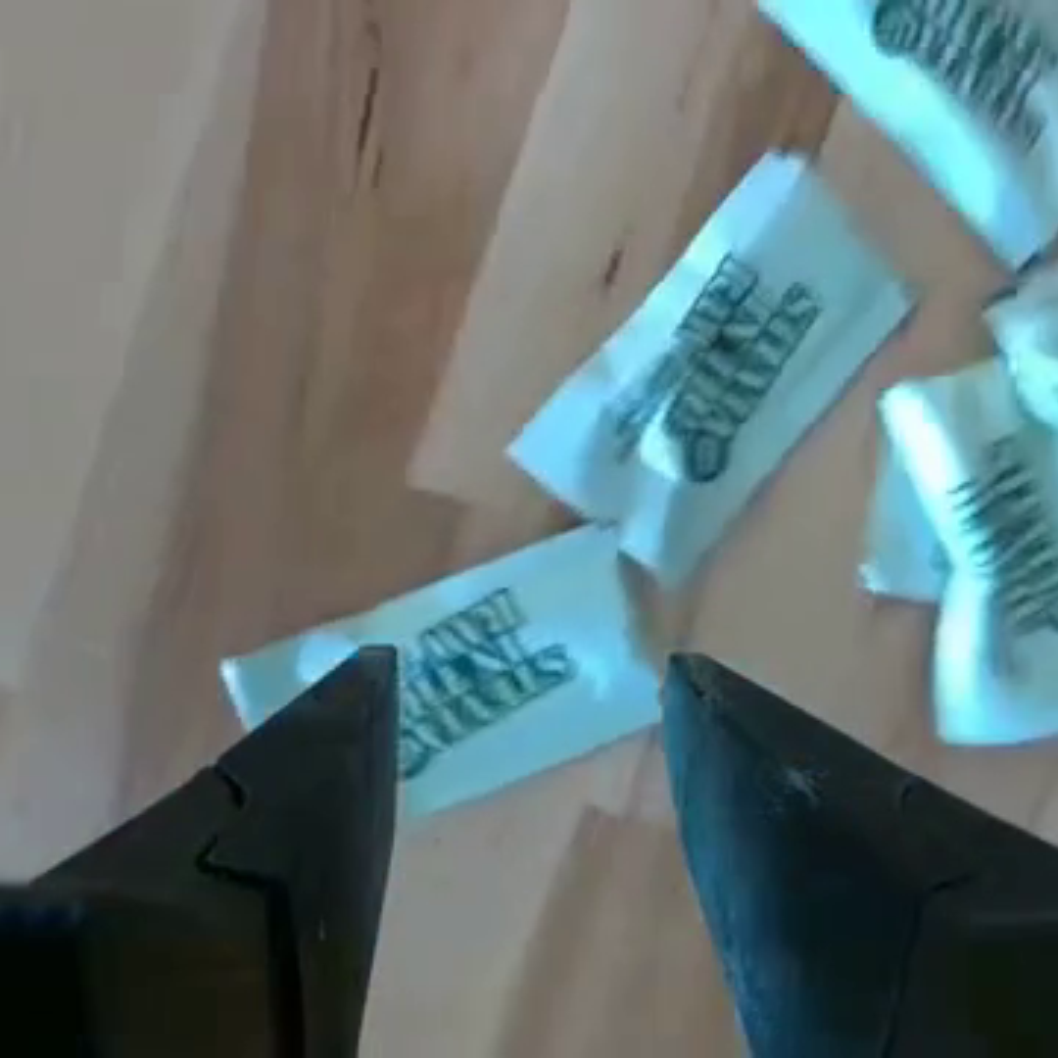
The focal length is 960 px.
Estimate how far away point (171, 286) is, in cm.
13.6
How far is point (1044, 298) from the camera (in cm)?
14.9
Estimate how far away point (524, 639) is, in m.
0.148
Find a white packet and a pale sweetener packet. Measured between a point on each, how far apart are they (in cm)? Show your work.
White packet: pixel (527, 674), depth ≈ 14.8 cm
Pale sweetener packet: pixel (665, 430), depth ≈ 14.7 cm
Gap across the image ≈ 4.3 cm
Depth gap = 14.8 − 14.7 = 0.1 cm
Total distance = √(gap across the image² + depth gap²) = √(4.3² + 0.1²) = 4.3 cm
